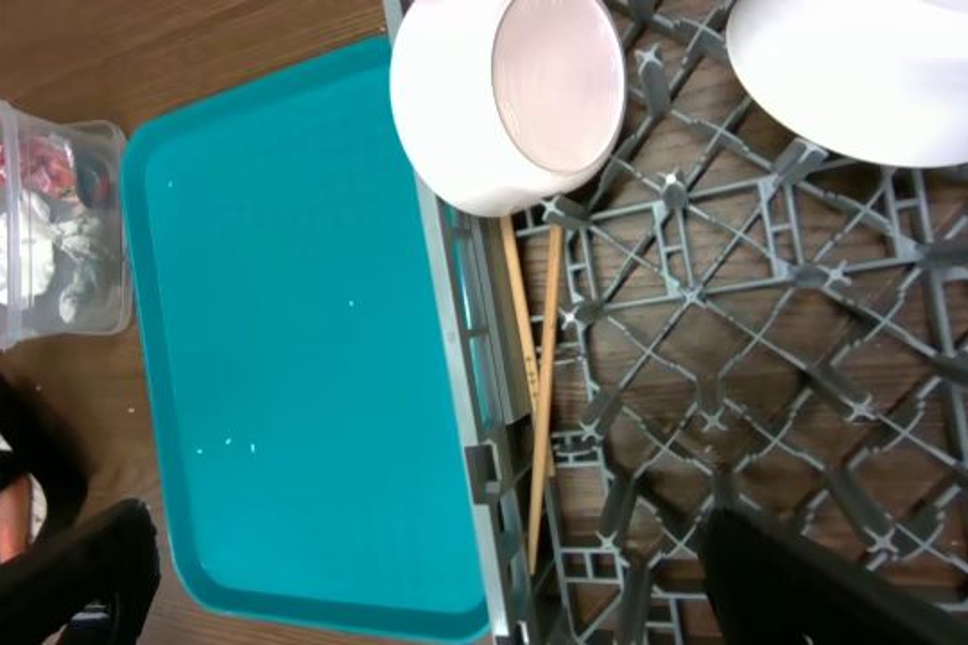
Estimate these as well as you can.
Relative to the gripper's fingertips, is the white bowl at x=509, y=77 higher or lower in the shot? Higher.
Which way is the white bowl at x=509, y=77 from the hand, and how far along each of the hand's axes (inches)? 1.2 inches to the right, then 2.5 inches up, then 7.3 inches forward.
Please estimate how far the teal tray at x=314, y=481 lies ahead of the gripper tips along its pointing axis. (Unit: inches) 11.0 inches.
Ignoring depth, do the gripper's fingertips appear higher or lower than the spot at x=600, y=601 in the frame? Higher.
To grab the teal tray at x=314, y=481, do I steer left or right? Left.
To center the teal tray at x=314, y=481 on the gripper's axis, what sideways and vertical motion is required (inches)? 3.6 inches to the left, then 8.9 inches down.
